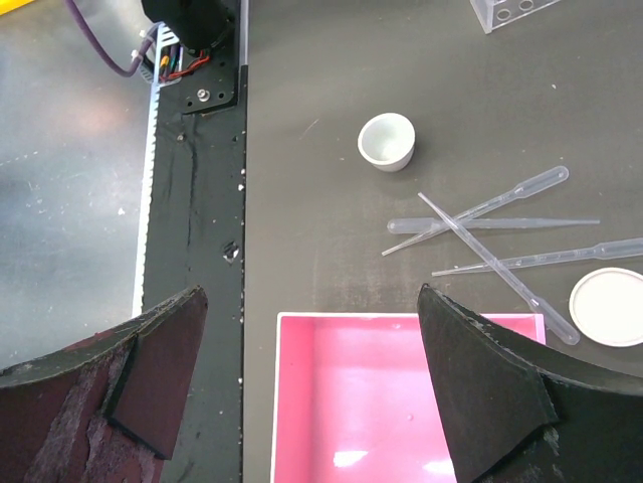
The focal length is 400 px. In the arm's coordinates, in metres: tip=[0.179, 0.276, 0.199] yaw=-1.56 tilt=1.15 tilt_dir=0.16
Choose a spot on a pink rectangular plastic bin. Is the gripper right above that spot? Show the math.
Pink rectangular plastic bin: at (358, 418)
Spot straight below the gripper: (370, 319)
Error right in the picture ≈ -0.023 m
Error up in the picture ≈ -0.073 m
Picture right, in the arm's axes = (cos(yaw), sin(yaw)) = (cos(-1.56), sin(-1.56)) = (0.011, -1.000)
Picture up, in the arm's axes = (-sin(yaw), cos(yaw)) = (1.000, 0.011)
Move = error right × picture right + error up × picture up = -0.023 × (0.011, -1.000) + (-0.073) × (1.000, 0.011) = (-0.073, 0.022) m
New position = tip + move = (0.179, 0.276) + (-0.073, 0.022) = (0.106, 0.298) m
Distance to move = √((-0.073)² + 0.022²) = 0.076 m
Lined up (within 0.02 m)? 0.076 ≥ 0.02, so no
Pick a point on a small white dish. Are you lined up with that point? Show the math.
Small white dish: at (387, 138)
Spot straight below the gripper: (370, 319)
Error right in the picture ≈ 0.011 m
Error up in the picture ≈ 0.156 m
Picture right, in the arm's axes = (cos(yaw), sin(yaw)) = (cos(-1.56), sin(-1.56)) = (0.011, -1.000)
Picture up, in the arm's axes = (-sin(yaw), cos(yaw)) = (1.000, 0.011)
Move = error right × picture right + error up × picture up = 0.011 × (0.011, -1.000) + 0.156 × (1.000, 0.011) = (0.156, -0.009) m
New position = tip + move = (0.179, 0.276) + (0.156, -0.009) = (0.335, 0.267) m
Distance to move = √(0.156² + (-0.009)²) = 0.156 m
Lined up (within 0.02 m)? 0.156 ≥ 0.02, so no
